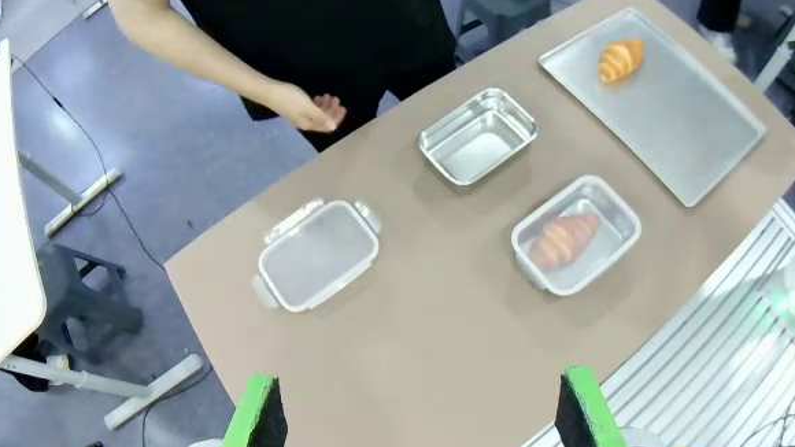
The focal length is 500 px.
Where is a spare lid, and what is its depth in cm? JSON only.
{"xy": [315, 254], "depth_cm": 80.0}
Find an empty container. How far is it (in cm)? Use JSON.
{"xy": [477, 136], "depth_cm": 87.1}
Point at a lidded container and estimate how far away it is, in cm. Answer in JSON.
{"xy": [576, 237], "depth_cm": 78.0}
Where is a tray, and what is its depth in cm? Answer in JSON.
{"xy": [669, 102], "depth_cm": 87.5}
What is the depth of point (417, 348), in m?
0.741
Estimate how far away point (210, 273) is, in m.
0.805
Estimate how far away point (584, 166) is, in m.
0.835
